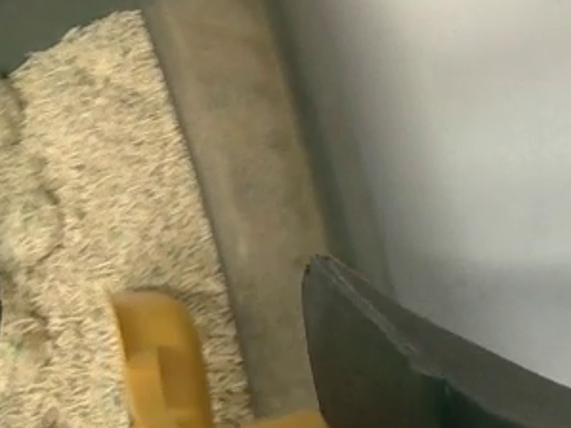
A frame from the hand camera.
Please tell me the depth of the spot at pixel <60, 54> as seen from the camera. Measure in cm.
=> about 37.4 cm
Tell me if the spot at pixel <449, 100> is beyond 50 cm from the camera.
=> no
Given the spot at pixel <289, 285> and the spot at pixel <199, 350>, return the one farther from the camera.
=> the spot at pixel <199, 350>
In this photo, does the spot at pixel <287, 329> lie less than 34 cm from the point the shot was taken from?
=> yes
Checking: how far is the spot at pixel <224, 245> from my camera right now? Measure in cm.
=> about 21.3 cm
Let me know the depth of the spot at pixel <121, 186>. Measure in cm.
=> about 34.4 cm
